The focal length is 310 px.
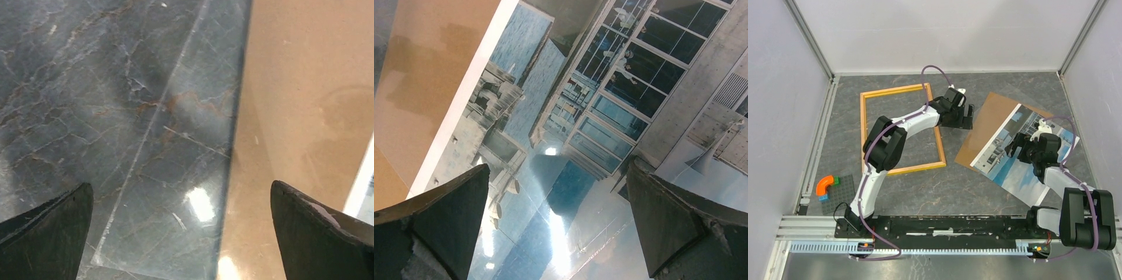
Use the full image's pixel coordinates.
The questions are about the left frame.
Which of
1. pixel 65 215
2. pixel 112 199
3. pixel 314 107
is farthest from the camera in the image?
pixel 314 107

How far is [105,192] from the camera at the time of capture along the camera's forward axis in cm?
15.4

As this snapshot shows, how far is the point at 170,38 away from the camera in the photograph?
147 mm

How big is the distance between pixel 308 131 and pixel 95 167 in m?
0.122

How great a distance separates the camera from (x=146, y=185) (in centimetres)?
16.0

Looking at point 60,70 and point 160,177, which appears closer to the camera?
point 60,70

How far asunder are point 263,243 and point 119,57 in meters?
0.138

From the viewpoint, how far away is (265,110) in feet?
0.556

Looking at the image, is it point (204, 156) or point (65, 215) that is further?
point (204, 156)

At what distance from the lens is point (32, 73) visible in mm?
131

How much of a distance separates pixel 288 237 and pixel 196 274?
0.083 metres

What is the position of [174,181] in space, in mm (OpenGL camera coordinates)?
(-7, -22, -164)

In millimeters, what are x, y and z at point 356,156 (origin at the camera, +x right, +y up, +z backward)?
(109, -11, -199)

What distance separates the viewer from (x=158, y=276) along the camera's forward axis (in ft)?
0.574

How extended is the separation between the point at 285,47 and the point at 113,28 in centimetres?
8.9

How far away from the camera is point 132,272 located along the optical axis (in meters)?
0.169

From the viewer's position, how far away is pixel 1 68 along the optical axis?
0.417ft

